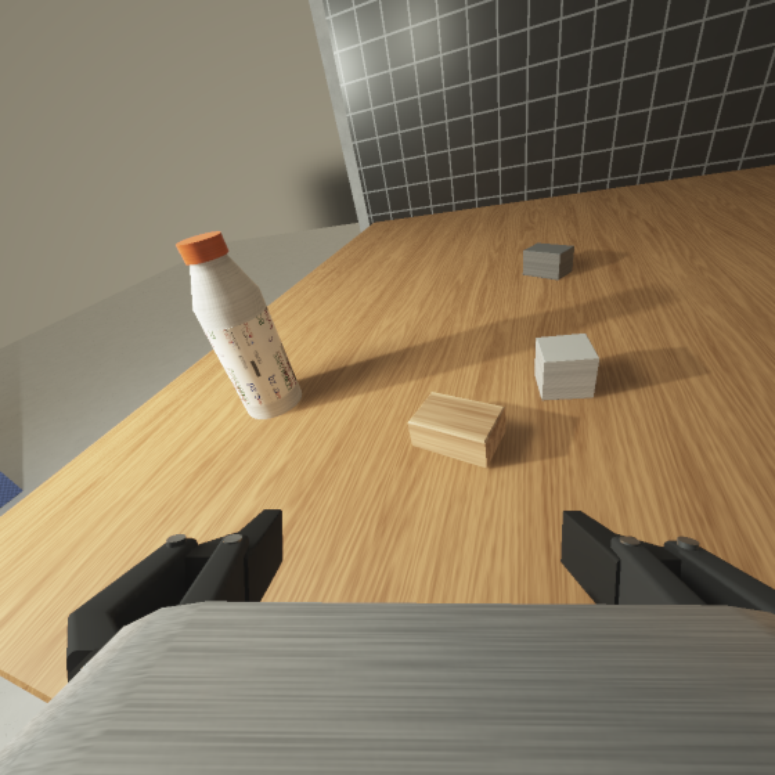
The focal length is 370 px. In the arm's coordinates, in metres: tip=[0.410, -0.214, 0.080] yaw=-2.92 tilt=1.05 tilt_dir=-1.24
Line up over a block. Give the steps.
Block: pixel (458, 428)
Going straight down, the gripper lands at: (442, 620)
Error right in the picture ≈ 0.023 m
Error up in the picture ≈ 0.095 m
Picture right, in the arm's axes = (cos(yaw), sin(yaw)) = (cos(-2.92), sin(-2.92)) = (-0.976, -0.220)
Picture up, in the arm's axes = (-sin(yaw), cos(yaw)) = (0.220, -0.976)
Move = error right × picture right + error up × picture up = 0.023 × (-0.976, -0.220) + 0.095 × (0.220, -0.976) = (-0.002, -0.098) m
Target = tip + move = (0.410, -0.214) + (-0.002, -0.098) = (0.408, -0.312) m
Length of the move = √((-0.002)² + (-0.098)²) = 0.098 m
Already lined up (within 0.02 m)? 0.098 ≥ 0.02, so no
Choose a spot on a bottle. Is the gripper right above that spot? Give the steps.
Bottle: pixel (240, 327)
Going straight down, the gripper lands at: (442, 620)
Error right in the picture ≈ -0.116 m
Error up in the picture ≈ 0.166 m
Picture right, in the arm's axes = (cos(yaw), sin(yaw)) = (cos(-2.92), sin(-2.92)) = (-0.976, -0.220)
Picture up, in the arm's axes = (-sin(yaw), cos(yaw)) = (0.220, -0.976)
Move = error right × picture right + error up × picture up = -0.116 × (-0.976, -0.220) + 0.166 × (0.220, -0.976) = (0.150, -0.136) m
Target = tip + move = (0.410, -0.214) + (0.150, -0.136) = (0.560, -0.350) m
Length of the move = √(0.150² + (-0.136)²) = 0.202 m
Lined up (within 0.02 m)? 0.202 ≥ 0.02, so no
